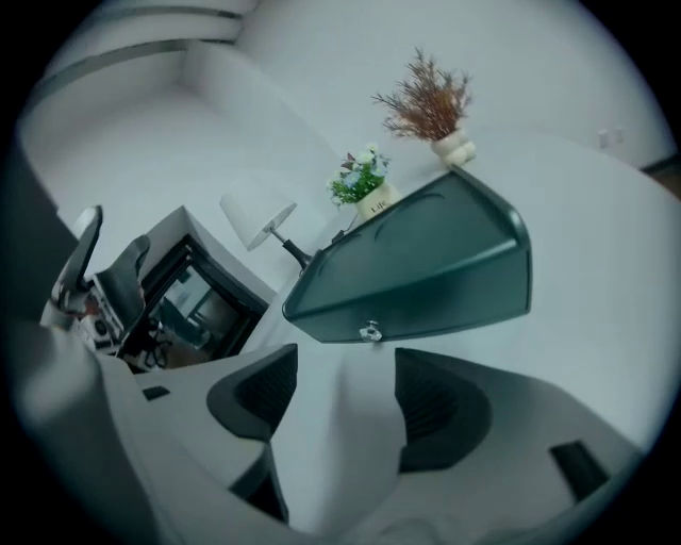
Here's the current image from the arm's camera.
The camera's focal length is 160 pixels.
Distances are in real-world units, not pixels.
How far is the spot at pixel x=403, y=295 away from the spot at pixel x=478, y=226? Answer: It comes to 63 mm.
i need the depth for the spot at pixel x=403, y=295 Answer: Its depth is about 99 mm.
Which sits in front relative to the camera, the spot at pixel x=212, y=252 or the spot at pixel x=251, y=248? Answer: The spot at pixel x=251, y=248 is closer to the camera.
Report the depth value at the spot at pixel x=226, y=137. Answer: About 684 mm from the camera.
